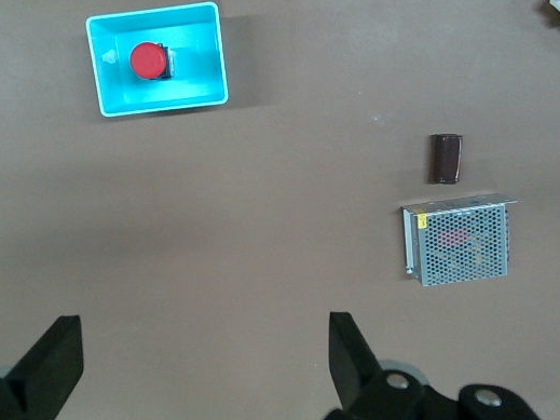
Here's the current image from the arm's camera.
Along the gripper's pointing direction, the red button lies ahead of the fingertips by 295 mm.
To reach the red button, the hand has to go left.
